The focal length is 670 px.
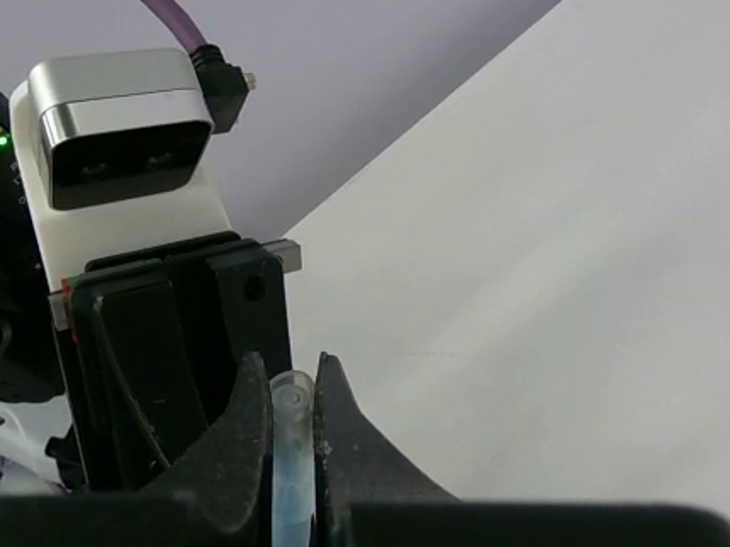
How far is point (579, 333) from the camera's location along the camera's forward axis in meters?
0.449

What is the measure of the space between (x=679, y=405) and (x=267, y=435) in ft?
1.148

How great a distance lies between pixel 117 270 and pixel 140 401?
0.120 feet

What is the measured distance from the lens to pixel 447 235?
0.575 m

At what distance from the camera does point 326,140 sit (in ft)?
2.435

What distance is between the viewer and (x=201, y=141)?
0.173m

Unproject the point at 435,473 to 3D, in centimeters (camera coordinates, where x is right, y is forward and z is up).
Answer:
(4.5, 43.8, -13.1)

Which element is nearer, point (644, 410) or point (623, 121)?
point (644, 410)

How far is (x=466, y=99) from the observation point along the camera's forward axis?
687 mm

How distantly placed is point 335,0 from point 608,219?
0.360 meters

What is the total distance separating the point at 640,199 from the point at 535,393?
0.546 ft

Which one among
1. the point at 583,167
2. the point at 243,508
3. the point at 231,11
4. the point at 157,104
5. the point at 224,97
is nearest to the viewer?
the point at 243,508

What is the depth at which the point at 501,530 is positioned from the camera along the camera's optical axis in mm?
34

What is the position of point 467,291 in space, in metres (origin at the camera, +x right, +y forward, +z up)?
(0.079, 0.524, -0.014)

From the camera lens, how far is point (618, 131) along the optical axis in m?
0.546

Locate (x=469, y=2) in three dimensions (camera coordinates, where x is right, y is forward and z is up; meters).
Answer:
(0.112, 0.733, 0.294)

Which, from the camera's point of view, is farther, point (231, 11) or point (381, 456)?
point (231, 11)

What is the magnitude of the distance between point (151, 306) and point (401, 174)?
0.510 metres

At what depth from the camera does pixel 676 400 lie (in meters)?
0.390

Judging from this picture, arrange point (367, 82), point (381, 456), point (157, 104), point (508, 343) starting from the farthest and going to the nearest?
point (367, 82), point (508, 343), point (157, 104), point (381, 456)

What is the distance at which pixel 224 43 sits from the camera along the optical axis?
648mm

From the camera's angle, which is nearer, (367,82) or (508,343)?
(508,343)

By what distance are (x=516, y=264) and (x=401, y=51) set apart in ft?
1.063
